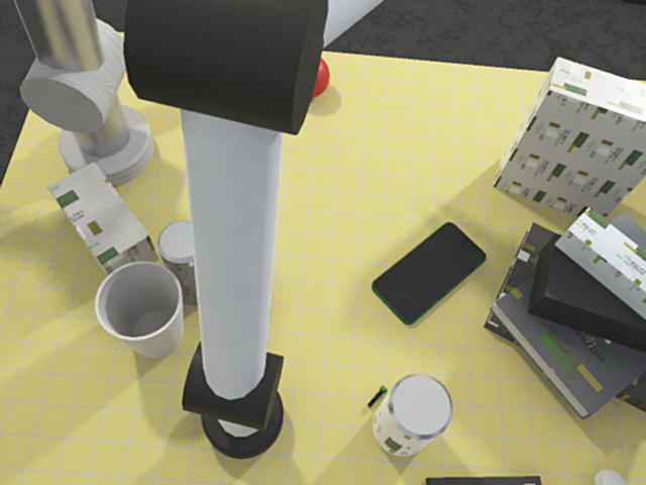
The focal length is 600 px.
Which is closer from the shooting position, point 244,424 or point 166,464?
point 244,424

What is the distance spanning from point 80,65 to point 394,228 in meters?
0.442

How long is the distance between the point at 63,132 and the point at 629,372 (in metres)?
0.792

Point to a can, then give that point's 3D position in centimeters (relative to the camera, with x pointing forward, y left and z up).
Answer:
(412, 414), at (59.4, -8.9, -17.1)

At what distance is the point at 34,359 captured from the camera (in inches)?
28.19

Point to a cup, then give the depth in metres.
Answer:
(142, 308), 0.735 metres

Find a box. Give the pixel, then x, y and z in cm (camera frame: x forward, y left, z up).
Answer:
[102, 219], at (73.3, 27.0, 2.8)

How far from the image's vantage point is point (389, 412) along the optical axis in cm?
59.9

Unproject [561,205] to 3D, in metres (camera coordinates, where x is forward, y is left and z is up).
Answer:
(0.852, -0.340, 0.053)

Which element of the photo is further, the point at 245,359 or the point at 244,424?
the point at 244,424

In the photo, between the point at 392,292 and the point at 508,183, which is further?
the point at 508,183

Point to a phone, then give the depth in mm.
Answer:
[428,273], 794 mm

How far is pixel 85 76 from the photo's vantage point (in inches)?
26.63

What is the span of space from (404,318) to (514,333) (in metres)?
0.136

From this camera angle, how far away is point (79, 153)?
0.814 meters

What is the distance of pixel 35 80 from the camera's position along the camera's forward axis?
2.179ft

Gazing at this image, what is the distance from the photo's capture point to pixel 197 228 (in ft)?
1.180

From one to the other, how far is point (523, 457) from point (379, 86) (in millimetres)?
577

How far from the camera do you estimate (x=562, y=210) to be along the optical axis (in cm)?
86.1

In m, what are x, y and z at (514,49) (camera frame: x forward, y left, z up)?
(1.958, -0.626, 0.633)

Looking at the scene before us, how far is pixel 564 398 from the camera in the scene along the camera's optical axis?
0.709 m
